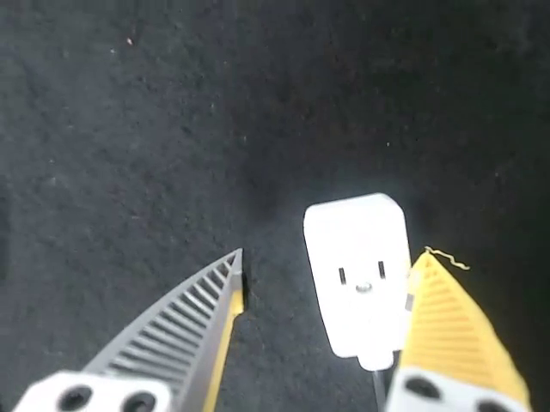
The estimated distance from the outlet socket at 359,275 to point 76,95 is 117 mm.
Point 432,194 lies at a distance from point 236,163 of about 69 mm.
The range from the camera to the outlet socket at 359,275 is 115 mm.
From where the picture was taken, point 236,163 is about 141 mm away.
The camera depth at point 432,194 is 136 mm.
